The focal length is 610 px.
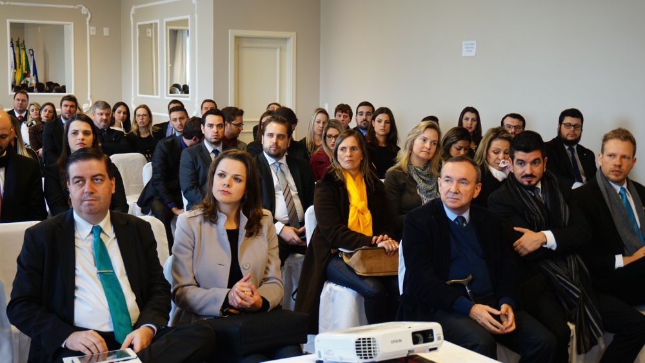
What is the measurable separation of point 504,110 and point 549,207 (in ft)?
11.1

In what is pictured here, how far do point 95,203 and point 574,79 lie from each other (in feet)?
15.8

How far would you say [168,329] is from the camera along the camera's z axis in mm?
2264

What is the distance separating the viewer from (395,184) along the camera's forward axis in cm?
389

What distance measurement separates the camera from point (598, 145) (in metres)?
5.66

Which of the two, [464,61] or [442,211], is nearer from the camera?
[442,211]

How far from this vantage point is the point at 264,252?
8.89 ft

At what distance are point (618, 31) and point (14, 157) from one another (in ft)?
16.1

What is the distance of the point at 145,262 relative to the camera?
238 centimetres

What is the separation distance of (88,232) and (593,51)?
489 cm

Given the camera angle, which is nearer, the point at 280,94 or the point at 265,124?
the point at 265,124

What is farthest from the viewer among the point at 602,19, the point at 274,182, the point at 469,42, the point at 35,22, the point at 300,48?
the point at 35,22

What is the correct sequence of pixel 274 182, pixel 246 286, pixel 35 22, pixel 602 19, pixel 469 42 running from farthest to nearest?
pixel 35 22 > pixel 469 42 > pixel 602 19 > pixel 274 182 > pixel 246 286

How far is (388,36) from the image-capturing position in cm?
783

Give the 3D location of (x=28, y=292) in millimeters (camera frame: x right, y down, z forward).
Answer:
(-1027, 387, 2148)

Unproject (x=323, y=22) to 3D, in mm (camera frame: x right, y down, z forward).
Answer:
(15, -2393, 9289)

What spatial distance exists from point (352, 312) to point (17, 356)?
1.62 m

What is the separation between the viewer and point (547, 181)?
3254mm

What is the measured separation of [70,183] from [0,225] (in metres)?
0.68

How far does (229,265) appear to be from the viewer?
2621 millimetres

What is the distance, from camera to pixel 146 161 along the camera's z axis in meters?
5.72

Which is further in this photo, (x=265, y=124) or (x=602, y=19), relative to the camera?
(x=602, y=19)

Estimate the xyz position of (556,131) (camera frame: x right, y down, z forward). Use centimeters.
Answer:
(225, -48, 592)
